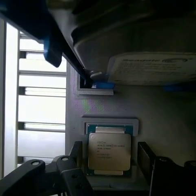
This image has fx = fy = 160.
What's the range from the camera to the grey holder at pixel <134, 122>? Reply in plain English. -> The grey holder at pixel <134, 122> sits about 15.4 cm away.
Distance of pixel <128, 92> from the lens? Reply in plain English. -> I'd estimate 16.5 cm.
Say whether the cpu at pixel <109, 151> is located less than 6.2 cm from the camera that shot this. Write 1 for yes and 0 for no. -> 0
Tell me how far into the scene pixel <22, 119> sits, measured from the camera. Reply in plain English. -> That's 17.5 cm.
